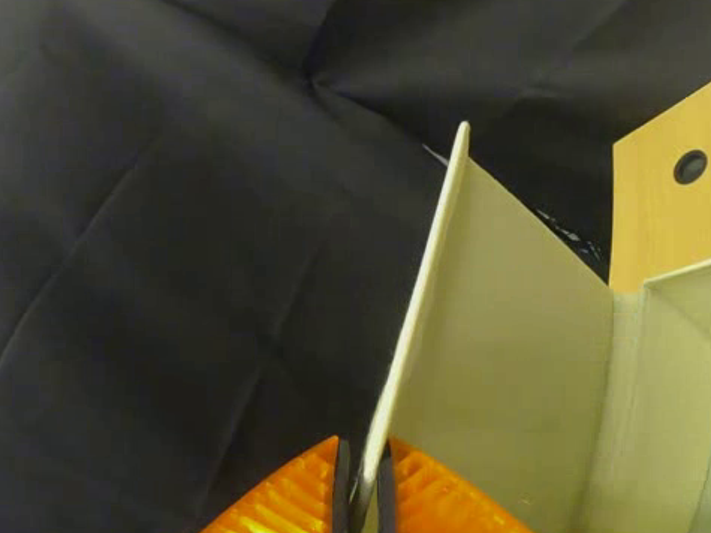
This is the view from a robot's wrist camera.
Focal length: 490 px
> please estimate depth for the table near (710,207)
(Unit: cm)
47.7
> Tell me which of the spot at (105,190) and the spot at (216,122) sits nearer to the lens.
spot at (105,190)
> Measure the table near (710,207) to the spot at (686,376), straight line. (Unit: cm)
30.7
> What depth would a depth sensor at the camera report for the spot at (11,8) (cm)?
66.7
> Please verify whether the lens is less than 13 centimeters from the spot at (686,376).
No
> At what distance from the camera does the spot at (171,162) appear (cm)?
72.2
